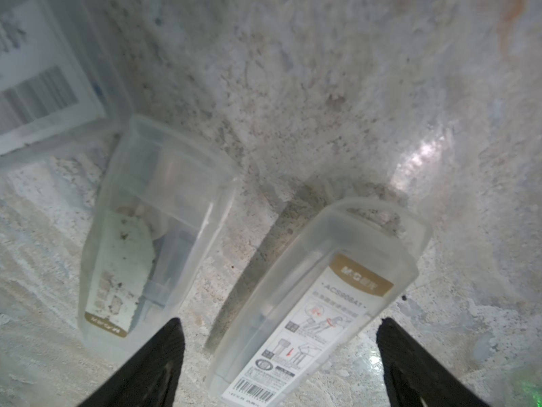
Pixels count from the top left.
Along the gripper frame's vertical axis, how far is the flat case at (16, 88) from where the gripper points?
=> Up by 3 inches
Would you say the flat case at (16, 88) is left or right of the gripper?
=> Left
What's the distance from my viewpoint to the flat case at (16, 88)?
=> 3 inches
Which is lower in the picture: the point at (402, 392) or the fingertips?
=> The point at (402, 392)
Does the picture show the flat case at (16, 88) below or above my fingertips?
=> Above
